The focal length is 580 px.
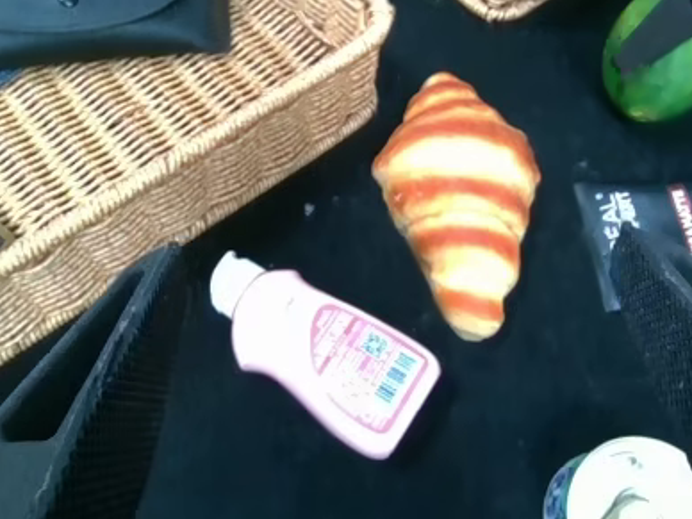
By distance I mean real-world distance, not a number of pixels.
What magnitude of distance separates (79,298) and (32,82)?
14.0cm

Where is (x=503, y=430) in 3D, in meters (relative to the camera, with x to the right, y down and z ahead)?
(0.075, 0.081, 0.270)

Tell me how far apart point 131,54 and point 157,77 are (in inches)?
0.73

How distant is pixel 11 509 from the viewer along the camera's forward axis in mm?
62

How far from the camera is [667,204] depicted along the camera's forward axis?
0.992 ft

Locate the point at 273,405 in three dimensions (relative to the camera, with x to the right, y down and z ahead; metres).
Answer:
(-0.034, 0.069, 0.270)

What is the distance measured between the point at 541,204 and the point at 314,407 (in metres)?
0.17

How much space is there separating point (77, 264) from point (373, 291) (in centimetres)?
14.0

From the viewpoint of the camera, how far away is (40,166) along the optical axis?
0.31 m

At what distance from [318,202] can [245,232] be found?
43mm

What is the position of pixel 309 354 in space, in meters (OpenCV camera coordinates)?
(-0.016, 0.041, 0.252)

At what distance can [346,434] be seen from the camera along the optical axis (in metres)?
0.24

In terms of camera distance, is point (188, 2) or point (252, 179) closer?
point (252, 179)

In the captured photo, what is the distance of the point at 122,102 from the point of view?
0.33m

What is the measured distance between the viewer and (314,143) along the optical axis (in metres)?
0.32

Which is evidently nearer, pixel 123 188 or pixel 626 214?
pixel 123 188

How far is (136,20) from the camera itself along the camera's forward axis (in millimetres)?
318

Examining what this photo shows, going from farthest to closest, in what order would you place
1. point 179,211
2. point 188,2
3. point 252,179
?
1. point 188,2
2. point 252,179
3. point 179,211

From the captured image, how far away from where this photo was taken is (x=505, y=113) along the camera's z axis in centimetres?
34.8

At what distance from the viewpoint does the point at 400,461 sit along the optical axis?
0.858 ft

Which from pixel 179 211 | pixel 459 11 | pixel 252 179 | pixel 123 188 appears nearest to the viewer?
pixel 123 188

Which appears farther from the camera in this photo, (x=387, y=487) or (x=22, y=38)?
(x=22, y=38)

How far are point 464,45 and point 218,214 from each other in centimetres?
19.4
